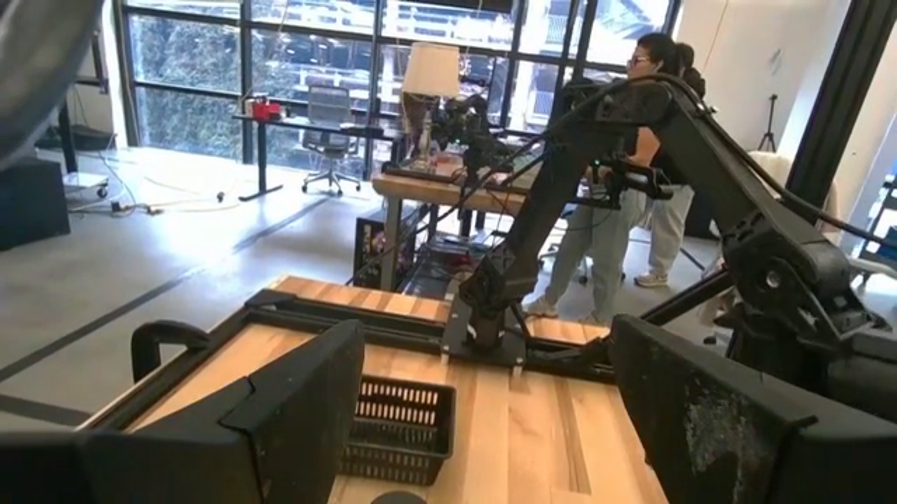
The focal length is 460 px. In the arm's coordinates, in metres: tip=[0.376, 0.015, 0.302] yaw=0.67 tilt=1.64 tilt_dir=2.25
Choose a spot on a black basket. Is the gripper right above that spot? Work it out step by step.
Black basket: pixel (412, 455)
Going straight down, the gripper lands: below the image
Offset right in the image ≈ -0.016 m
Offset up in the image ≈ 0.255 m
Image right, in the arm's axes = (cos(yaw), sin(yaw)) = (cos(0.67), sin(0.67)) = (0.784, 0.621)
Image up, in the arm's axes = (-sin(yaw), cos(yaw)) = (-0.621, 0.784)
Move = offset right × image right + offset up × image up = -0.016 × (0.784, 0.621) + 0.255 × (-0.621, 0.784) = (-0.171, 0.190) m
New position = tip + move = (0.376, 0.015) + (-0.171, 0.190) = (0.205, 0.205) m
Distance to move = √((-0.171)² + 0.190²) = 0.256 m
Lined up (within 0.02 m)? 0.256 ≥ 0.02, so no
